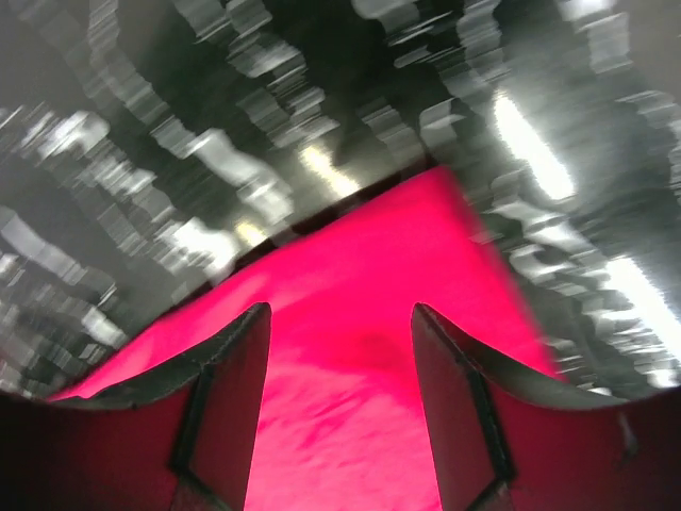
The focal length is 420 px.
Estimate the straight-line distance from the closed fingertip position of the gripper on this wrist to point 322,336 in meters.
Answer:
0.090

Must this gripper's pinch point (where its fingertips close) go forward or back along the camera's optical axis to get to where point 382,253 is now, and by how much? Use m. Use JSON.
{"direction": "forward", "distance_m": 0.050}

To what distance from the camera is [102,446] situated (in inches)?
1.99

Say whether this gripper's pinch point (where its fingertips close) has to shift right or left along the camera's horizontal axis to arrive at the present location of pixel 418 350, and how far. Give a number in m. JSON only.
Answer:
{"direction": "right", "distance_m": 0.027}

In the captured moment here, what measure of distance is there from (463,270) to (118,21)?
17.7 centimetres

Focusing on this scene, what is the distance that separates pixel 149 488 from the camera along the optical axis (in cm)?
6.4

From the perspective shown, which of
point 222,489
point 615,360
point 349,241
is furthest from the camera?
point 615,360

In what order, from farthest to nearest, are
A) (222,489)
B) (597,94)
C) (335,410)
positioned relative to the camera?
(335,410) > (597,94) > (222,489)

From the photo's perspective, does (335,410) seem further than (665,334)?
Yes

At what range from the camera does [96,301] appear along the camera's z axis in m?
0.264

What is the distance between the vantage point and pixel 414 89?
0.503 ft

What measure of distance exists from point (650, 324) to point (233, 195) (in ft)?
0.691

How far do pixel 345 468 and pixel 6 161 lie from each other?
1.021ft

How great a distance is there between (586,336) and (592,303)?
23 millimetres

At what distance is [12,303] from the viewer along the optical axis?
0.282 metres

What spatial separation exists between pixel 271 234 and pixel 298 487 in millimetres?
281

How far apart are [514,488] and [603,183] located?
5.46 inches

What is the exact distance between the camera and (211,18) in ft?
0.493

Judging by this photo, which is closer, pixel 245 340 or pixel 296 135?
pixel 245 340

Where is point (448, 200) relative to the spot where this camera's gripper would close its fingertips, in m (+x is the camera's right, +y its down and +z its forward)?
(0.046, -0.045, 0.027)

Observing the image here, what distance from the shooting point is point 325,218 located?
0.641 ft

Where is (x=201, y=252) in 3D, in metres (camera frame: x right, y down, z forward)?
(-0.077, -0.004, 0.222)

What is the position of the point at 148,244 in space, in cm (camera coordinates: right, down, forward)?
(-10.7, -0.9, 22.5)

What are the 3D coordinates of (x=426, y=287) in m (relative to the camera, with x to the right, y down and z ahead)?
(0.040, 0.014, 0.208)

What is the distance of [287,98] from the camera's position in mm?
163

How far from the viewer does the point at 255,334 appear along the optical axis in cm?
12.5
